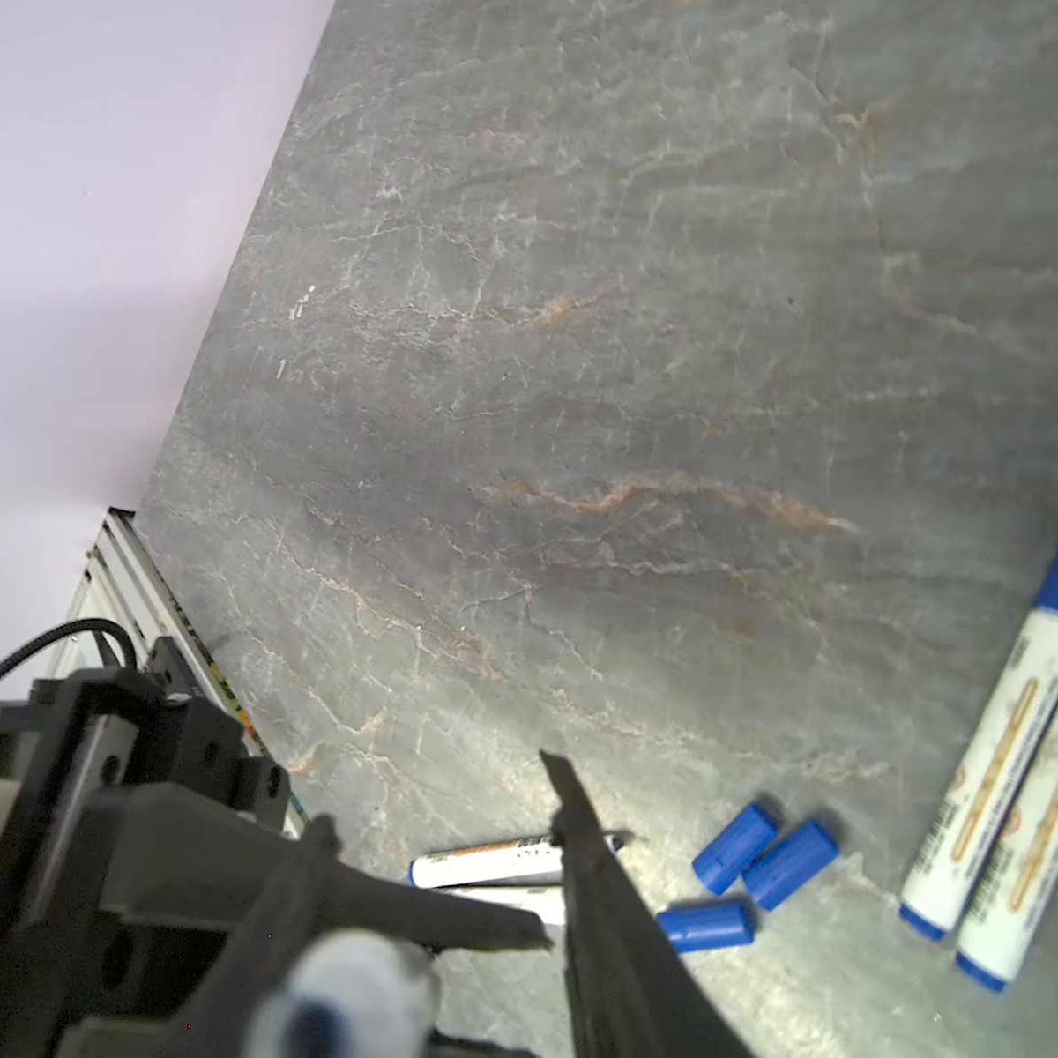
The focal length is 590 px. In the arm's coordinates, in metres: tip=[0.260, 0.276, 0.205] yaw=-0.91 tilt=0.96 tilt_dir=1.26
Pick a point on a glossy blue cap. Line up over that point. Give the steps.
Glossy blue cap: at (700, 927)
Going straight down, the gripper lands at: (746, 750)
Gap right in the picture: about -0.022 m
Gap up in the picture: about -0.060 m
Picture right, in the arm's axes = (cos(yaw), sin(yaw)) = (cos(-0.91), sin(-0.91)) = (0.614, -0.790)
Picture up, in the arm's axes = (-sin(yaw), cos(yaw)) = (0.790, 0.614)
Move = gap right * picture right + gap up * picture up = -0.022 * (0.614, -0.790) + (-0.060) * (0.790, 0.614) = (-0.061, -0.019) m
Target = tip + move = (0.260, 0.276) + (-0.061, -0.019) = (0.199, 0.257) m
Length of the move = sqrt((-0.061)^2 + (-0.019)^2) = 0.064 m
Already lined up (within 0.02 m)? 0.064 >= 0.02, so no
